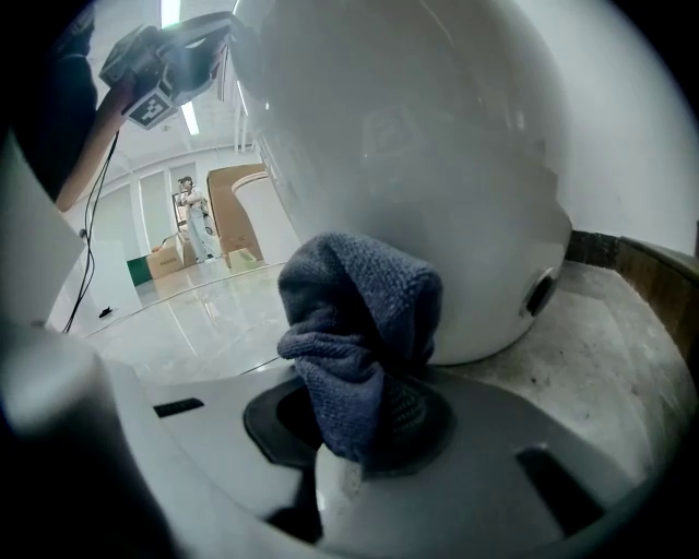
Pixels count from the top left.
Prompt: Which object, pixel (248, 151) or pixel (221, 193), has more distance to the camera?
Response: pixel (248, 151)

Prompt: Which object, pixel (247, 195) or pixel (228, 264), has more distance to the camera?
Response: pixel (228, 264)

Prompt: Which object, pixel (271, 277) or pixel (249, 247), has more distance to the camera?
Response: pixel (249, 247)

